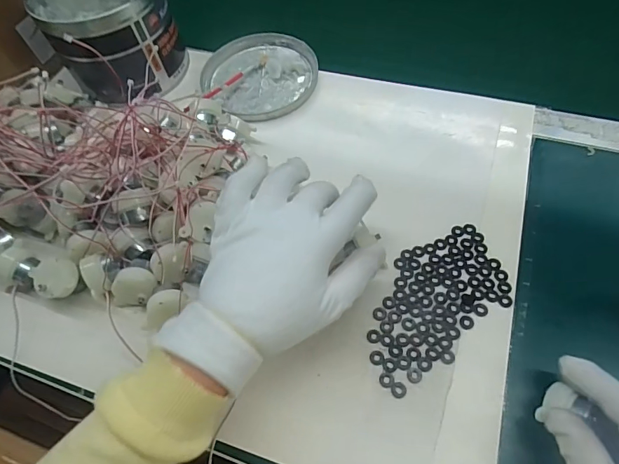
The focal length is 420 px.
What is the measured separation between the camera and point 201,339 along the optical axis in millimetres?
242

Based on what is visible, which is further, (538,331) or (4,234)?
(4,234)

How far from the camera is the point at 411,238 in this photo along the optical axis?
35.5 cm

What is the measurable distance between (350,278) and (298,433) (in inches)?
4.44

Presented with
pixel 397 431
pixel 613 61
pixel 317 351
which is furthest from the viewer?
pixel 613 61

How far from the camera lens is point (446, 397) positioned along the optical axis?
288 millimetres

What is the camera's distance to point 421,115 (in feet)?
1.405

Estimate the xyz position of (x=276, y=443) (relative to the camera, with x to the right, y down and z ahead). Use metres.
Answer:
(-0.022, 0.145, 0.288)

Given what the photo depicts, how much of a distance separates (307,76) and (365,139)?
0.113 metres

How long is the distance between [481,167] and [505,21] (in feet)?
2.282

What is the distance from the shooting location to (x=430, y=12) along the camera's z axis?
3.186ft

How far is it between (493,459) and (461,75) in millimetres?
927

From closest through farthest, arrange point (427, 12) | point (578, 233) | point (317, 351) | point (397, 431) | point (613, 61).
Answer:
1. point (397, 431)
2. point (317, 351)
3. point (578, 233)
4. point (613, 61)
5. point (427, 12)

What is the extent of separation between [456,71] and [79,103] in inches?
33.37

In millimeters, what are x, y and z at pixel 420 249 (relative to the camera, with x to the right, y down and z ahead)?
(94, 15, 349)

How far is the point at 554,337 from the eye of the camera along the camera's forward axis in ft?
0.999

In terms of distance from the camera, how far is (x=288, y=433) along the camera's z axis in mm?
289

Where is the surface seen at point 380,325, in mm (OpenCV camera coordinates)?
(55, 72, 319)

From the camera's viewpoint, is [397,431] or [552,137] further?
[552,137]

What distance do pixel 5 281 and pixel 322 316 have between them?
0.890 feet

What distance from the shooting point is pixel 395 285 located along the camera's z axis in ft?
1.099

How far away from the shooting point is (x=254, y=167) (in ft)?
1.019

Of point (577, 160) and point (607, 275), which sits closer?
point (607, 275)
